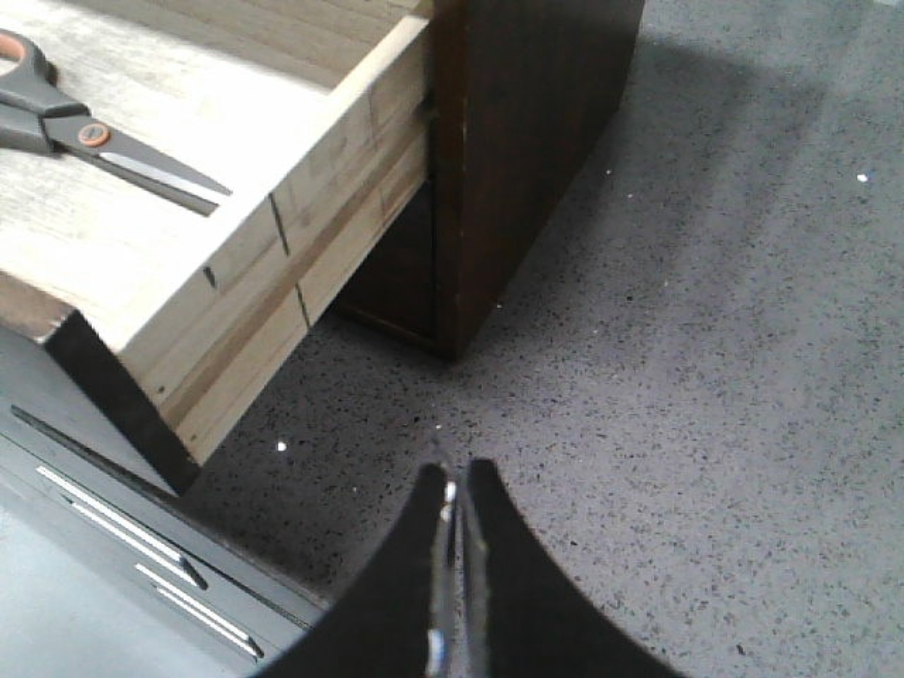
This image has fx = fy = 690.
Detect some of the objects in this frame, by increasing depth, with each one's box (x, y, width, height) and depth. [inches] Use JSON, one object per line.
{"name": "wooden drawer", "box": [0, 0, 429, 465], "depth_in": 6.5}
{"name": "gray scissors", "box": [0, 28, 230, 188], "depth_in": 10.3}
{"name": "dark brown wooden cabinet", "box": [340, 0, 303, 357], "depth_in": 10.8}

